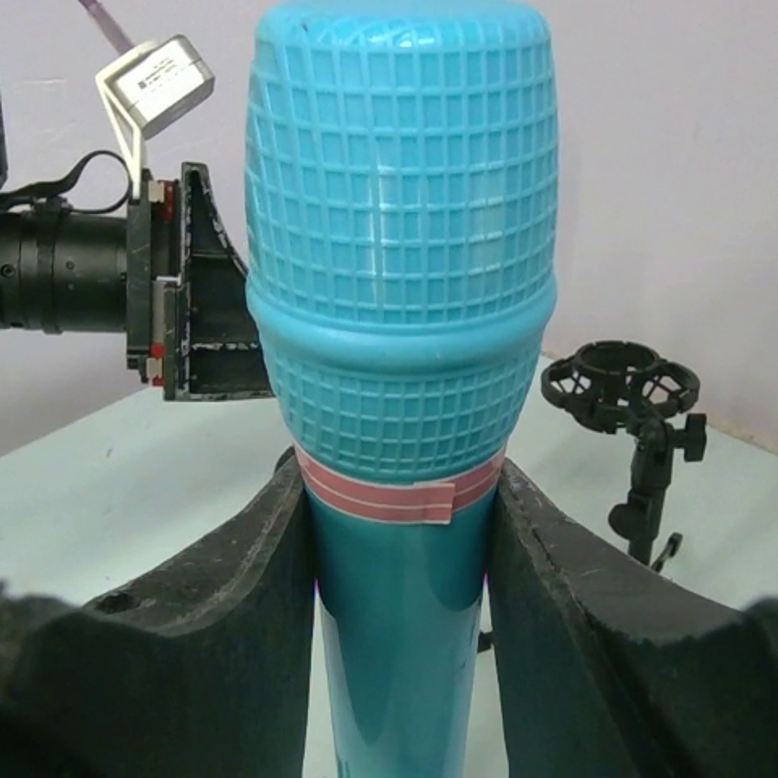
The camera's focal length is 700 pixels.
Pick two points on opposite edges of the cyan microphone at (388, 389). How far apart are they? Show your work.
Real size ≈ 3.7 cm
Endpoints: (274, 389), (527, 389)
Size in the image = 527 - 274 = 253 px
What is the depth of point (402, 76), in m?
0.074
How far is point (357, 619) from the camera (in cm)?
12.5
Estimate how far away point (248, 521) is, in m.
0.105
